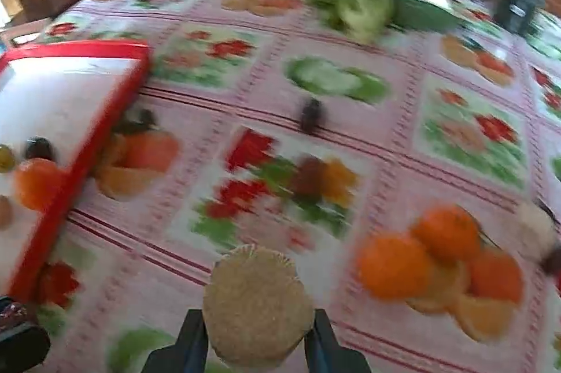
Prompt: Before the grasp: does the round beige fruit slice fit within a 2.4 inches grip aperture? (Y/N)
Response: Y.

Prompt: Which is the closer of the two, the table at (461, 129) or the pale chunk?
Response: The pale chunk.

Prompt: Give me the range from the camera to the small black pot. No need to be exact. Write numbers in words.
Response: Eleven inches.

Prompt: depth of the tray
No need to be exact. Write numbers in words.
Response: Nine inches.

